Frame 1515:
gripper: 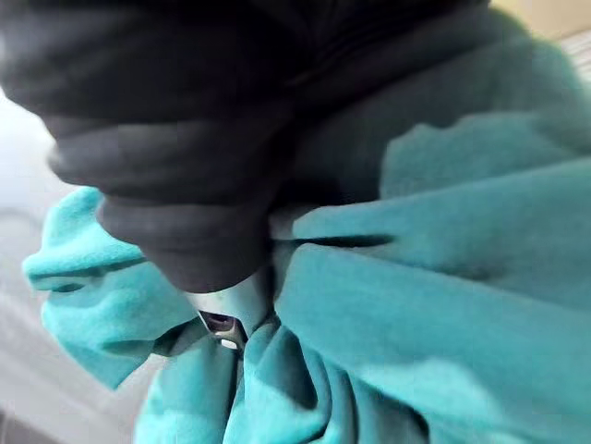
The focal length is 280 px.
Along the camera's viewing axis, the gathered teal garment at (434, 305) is 45 mm out.
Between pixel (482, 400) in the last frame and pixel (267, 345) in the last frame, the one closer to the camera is pixel (482, 400) in the last frame.
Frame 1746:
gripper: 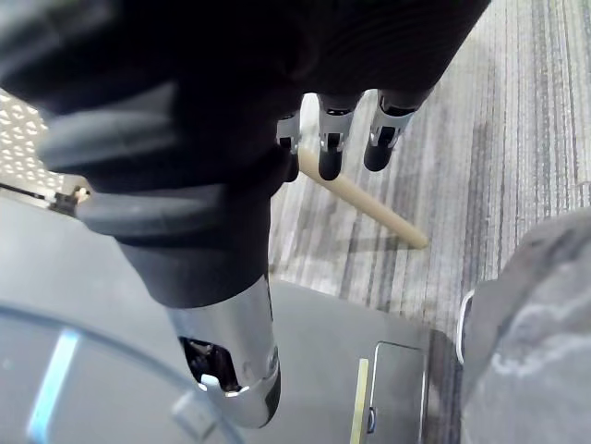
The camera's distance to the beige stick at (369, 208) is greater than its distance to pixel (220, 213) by 314 mm.
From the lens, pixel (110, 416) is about 154 mm away.
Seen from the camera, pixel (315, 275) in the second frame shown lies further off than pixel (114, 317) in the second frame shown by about 446 mm.
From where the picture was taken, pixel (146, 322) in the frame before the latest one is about 81 mm away.
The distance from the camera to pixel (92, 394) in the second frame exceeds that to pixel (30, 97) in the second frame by 109 mm.
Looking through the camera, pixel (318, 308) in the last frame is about 250 mm away.
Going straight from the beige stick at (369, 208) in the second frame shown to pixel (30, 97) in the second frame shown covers 350 mm.
